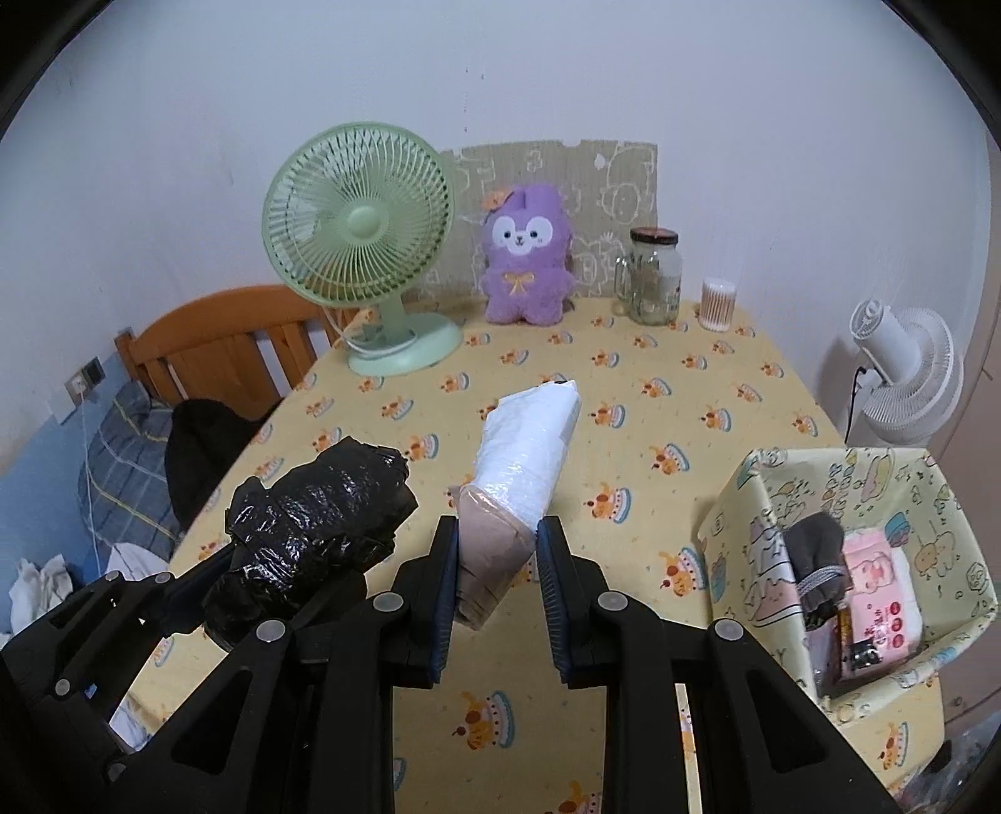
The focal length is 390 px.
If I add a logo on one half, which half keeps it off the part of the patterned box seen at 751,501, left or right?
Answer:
left
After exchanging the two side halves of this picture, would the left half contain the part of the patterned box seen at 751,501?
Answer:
yes
